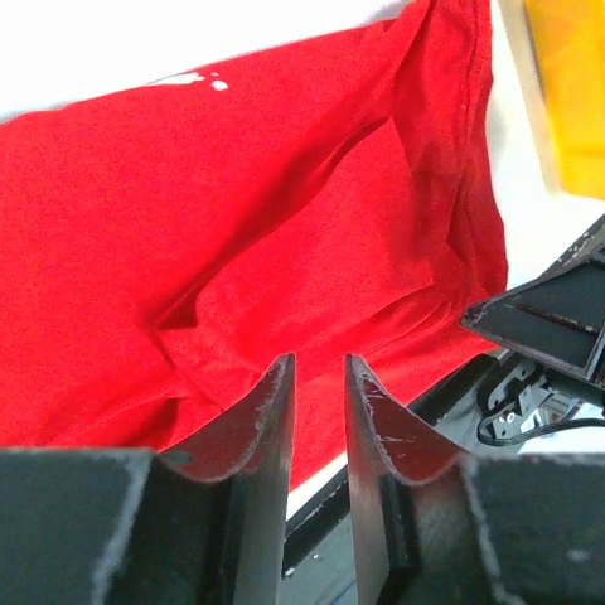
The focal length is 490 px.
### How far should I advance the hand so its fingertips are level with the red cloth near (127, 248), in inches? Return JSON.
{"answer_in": 2.9}

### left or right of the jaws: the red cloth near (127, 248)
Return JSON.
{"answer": "left"}

